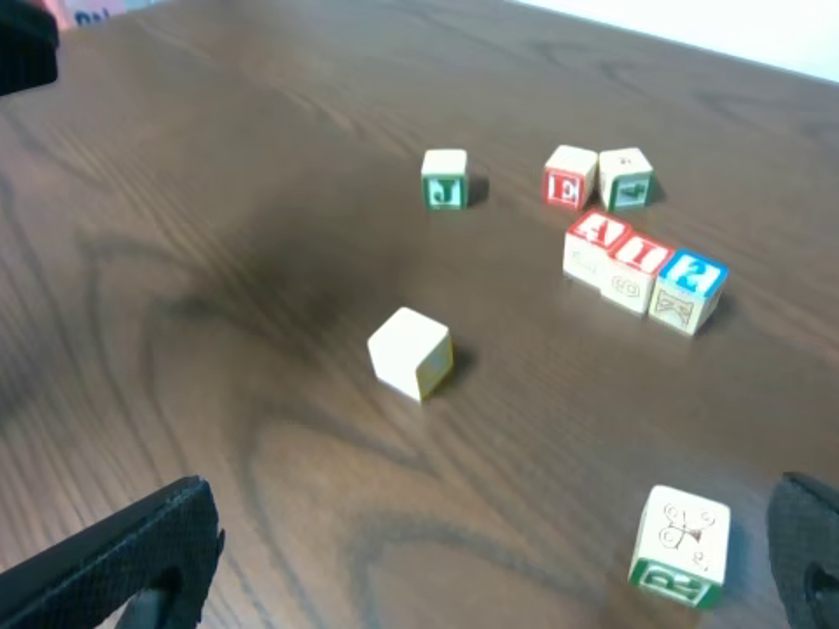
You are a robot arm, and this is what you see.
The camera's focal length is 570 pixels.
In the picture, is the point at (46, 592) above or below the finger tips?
In the picture, the point at (46, 592) is below the finger tips.
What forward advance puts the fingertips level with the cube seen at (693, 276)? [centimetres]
Around 21.6 centimetres forward.
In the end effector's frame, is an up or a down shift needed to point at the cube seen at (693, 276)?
Move the gripper down.
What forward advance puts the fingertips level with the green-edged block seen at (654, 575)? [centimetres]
Around 8.2 centimetres forward.
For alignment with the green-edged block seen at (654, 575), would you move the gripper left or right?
Easy: right.
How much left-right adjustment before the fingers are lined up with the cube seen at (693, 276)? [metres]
Roughly 0.111 metres right.
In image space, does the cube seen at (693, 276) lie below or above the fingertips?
In the picture, the cube seen at (693, 276) is above the fingertips.
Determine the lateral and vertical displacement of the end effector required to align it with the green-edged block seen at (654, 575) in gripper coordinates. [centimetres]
It's 6.4 centimetres right and 10.9 centimetres down.
